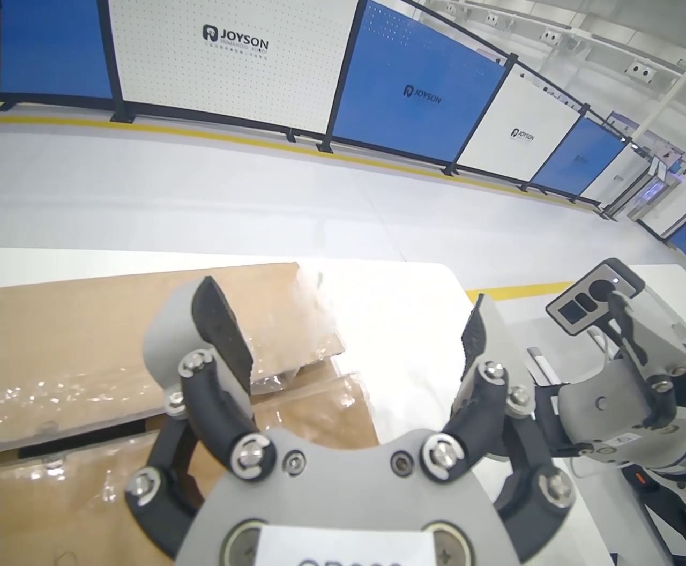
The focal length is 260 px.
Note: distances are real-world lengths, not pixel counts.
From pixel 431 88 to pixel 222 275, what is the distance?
2.53 metres

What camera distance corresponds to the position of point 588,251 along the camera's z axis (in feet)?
8.59

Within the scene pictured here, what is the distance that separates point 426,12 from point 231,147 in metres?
1.65

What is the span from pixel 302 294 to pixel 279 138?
7.495 feet

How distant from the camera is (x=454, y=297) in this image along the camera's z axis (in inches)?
21.01

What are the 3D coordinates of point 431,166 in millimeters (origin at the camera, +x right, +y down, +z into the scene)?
(878, -1225, 2675)

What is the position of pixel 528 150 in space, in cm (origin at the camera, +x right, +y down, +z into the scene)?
(199.2, -147.2, 272.6)

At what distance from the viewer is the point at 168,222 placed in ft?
4.02

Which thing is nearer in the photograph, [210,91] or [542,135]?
[210,91]

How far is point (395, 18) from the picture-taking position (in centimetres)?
162.5

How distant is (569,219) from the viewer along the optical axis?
3075mm

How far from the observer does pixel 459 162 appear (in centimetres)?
265.2

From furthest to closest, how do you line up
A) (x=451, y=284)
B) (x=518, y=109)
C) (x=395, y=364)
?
(x=518, y=109)
(x=451, y=284)
(x=395, y=364)

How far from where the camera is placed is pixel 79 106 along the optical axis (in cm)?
152.0

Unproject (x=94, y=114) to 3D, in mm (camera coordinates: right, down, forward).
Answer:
(-1722, -1140, 1577)

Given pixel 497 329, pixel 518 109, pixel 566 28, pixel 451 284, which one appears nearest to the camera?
pixel 497 329

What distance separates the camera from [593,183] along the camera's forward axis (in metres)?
3.36

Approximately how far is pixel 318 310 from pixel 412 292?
328 mm

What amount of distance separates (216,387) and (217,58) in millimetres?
2245

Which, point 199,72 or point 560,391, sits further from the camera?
point 199,72

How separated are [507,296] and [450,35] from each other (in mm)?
1978

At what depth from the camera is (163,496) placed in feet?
0.20

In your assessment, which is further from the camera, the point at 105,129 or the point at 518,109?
the point at 518,109
